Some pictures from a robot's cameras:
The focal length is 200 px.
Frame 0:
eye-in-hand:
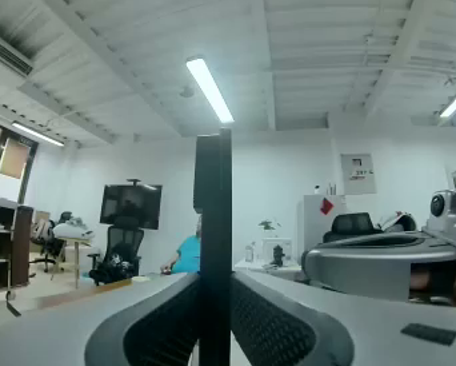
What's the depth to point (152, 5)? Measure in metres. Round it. Roughly 1.3 metres.
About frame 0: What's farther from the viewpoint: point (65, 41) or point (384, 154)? Point (384, 154).
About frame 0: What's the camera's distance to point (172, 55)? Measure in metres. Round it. Roughly 2.0 metres.
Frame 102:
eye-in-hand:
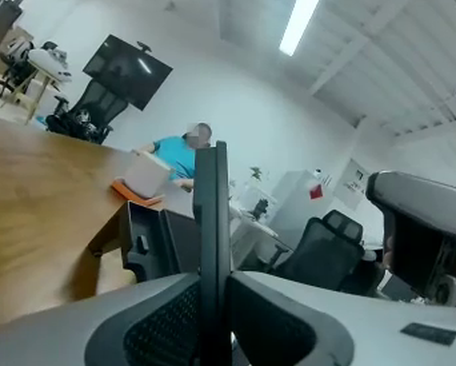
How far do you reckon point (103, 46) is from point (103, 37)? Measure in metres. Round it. Roughly 0.7 metres.
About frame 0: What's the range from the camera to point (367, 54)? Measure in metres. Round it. Roughly 1.7 metres.
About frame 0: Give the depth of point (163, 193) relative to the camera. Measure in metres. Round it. Roughly 3.4 metres.
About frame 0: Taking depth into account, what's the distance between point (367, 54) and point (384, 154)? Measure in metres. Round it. Roughly 1.5 metres.
